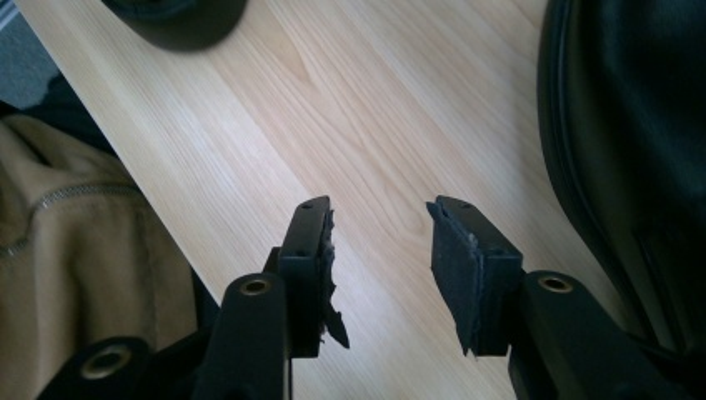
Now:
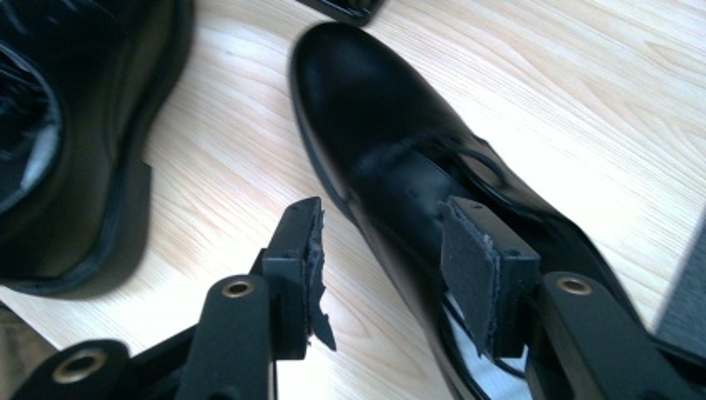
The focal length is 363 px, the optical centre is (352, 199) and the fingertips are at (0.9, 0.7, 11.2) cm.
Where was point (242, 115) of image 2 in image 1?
[451, 29]
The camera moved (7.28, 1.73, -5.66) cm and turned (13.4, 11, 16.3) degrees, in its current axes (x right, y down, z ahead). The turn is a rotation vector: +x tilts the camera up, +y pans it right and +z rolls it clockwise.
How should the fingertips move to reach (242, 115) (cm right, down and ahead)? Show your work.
In image 1: (451, 29)
Lens distortion: small
Without the rotation = (451, 29) rotated by (-13.4, -11, -16.3) degrees = (340, 116)
Shift in x = 340 - 242 = 98 px
Pixels from centre = 340 - 352 = -12 px
Depth = (focal length * move right - pixels from centre * move ahead) / shift = (363 * 7.28 - (-12) * (-5.66)) / 98 = (2642.64 - 67.92) / 98 = 2574.72 / 98 = 26.3 cm
Right of the camera = (x - centre x) * depth / focal length = (242 - 352) * 26.3 / 363 = -8.0 cm
Down from the camera = (y - centre y) * depth / focal length = (115 - 199) * 26.3 / 363 = -6.1 cm
From the fingertips = (right, down, depth) - fingertips = (-8.0, -6.1, 26.3) - (0.9, 0.7, 11.2) = (-8.9, -6.8, 15.1) cm
Would closing now pinch that exact spot? no
